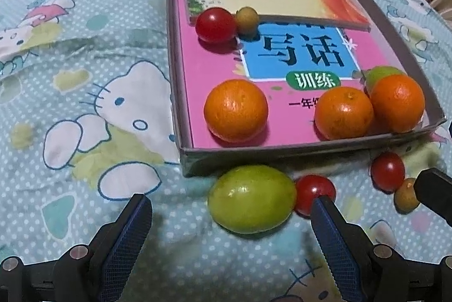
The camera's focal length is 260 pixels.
In the camera image, which way should you move to go from the glossy green fruit near (251, 198) toward the cherry tomato near (388, 173), right or left? -> right
To narrow the gap between the cherry tomato near (388, 173) and the glossy green fruit near (251, 198) by nudging only the glossy green fruit near (251, 198), which side of the glossy green fruit near (251, 198) do you touch, left or right, in the camera's view? -> left
